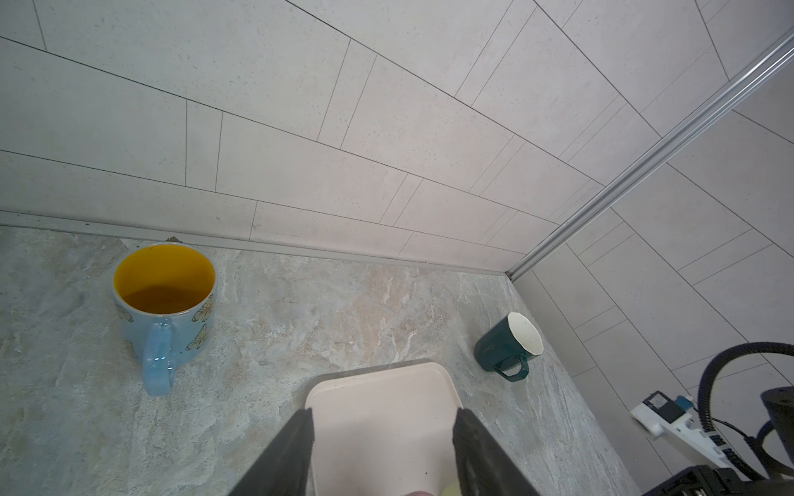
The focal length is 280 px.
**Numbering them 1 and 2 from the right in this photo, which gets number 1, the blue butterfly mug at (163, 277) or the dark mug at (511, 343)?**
The dark mug.

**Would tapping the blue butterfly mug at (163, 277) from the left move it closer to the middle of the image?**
Yes.

